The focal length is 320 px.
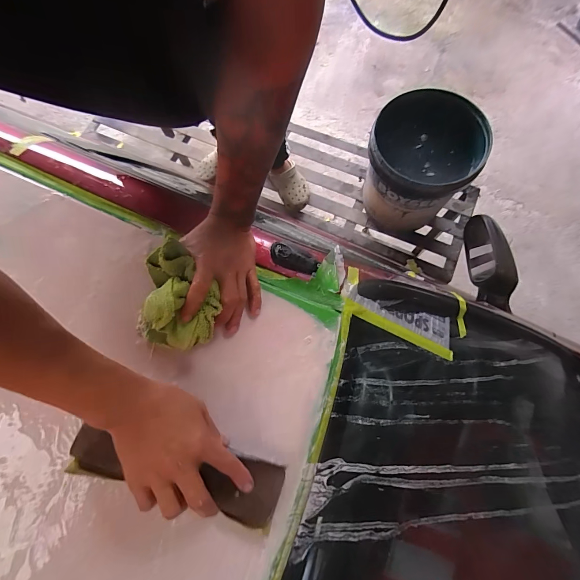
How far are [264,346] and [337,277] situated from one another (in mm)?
150

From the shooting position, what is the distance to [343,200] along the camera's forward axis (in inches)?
47.71

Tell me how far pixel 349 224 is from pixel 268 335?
84.6 cm

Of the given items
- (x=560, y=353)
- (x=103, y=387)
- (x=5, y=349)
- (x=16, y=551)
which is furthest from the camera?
(x=560, y=353)

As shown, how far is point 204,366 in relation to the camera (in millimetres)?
395

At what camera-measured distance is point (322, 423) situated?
16.10 inches

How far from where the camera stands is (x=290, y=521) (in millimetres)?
371

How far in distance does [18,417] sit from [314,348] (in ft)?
1.173

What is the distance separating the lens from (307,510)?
389 mm

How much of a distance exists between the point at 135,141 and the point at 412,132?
3.571 ft

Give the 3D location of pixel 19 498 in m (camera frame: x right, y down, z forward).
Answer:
(-0.289, 0.222, 0.338)

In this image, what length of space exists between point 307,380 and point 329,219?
0.863 meters

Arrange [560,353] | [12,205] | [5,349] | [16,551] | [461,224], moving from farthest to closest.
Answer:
1. [461,224]
2. [560,353]
3. [12,205]
4. [16,551]
5. [5,349]

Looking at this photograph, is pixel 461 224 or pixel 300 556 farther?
pixel 461 224

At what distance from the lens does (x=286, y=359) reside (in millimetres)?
423

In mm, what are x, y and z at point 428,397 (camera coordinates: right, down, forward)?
(223, 173, 511)

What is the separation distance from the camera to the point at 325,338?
17.30 inches

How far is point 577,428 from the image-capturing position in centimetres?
89.5

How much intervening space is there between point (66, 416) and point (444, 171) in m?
1.026

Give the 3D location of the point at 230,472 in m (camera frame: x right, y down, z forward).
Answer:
(-0.063, 0.195, 0.338)

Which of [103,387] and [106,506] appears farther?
[106,506]

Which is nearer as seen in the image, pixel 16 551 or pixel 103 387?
pixel 103 387

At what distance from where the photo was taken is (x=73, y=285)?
0.405m
